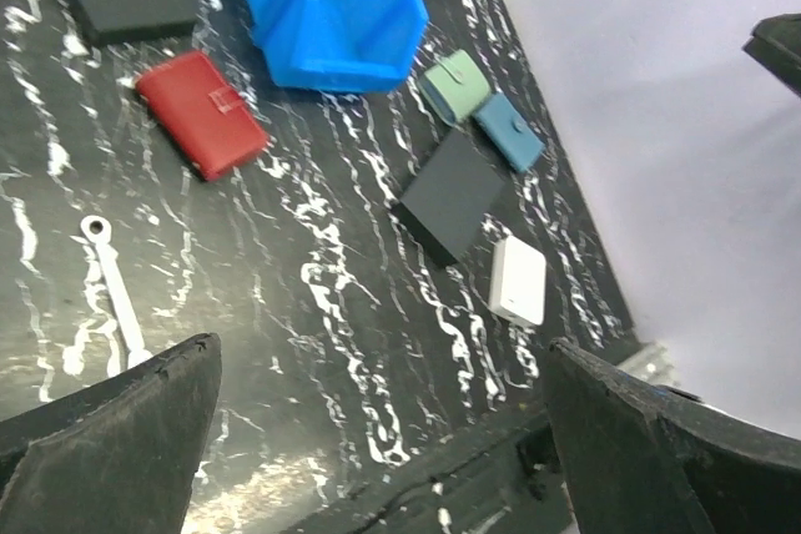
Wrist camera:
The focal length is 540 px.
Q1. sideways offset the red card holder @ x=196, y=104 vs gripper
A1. left 6.6 in

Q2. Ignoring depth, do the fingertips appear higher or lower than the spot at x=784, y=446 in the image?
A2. higher

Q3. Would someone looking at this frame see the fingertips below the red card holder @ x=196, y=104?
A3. yes

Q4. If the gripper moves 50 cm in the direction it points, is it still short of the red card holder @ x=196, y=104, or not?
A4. no

